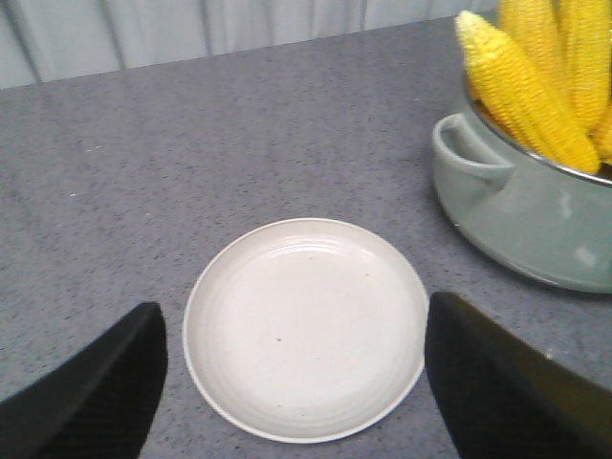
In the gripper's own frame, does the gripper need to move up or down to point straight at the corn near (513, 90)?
up
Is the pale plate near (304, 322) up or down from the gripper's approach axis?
down
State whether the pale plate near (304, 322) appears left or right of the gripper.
right
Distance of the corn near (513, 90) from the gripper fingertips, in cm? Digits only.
31.5
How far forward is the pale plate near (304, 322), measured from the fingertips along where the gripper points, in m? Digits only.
0.234
